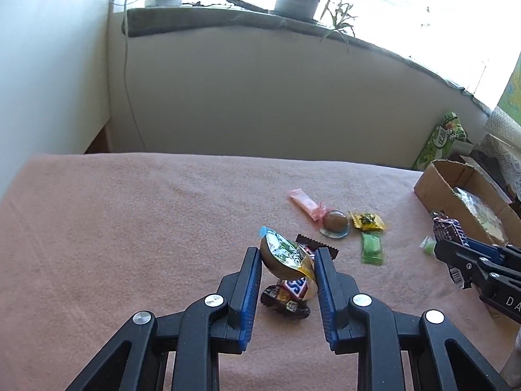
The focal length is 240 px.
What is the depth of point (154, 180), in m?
0.252
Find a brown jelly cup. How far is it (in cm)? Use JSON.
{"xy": [335, 223], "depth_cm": 26.0}
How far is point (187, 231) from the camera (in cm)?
21.7
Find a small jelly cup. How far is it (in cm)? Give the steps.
Location: (284, 256)
Edge pixels: (276, 277), (296, 243)
Size in pixels = sqrt((296 - 276)^2 + (277 - 243)^2) = 39 px
Physical size: about 1.9 cm
Distance = focal length * physical size / size in pixels = 240 * 1.9 / 39 = 11.7 cm
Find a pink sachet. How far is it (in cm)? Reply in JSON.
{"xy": [306, 203], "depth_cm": 28.1}
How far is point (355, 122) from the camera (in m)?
0.771
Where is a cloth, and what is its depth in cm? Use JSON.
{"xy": [134, 225], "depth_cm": 20.2}
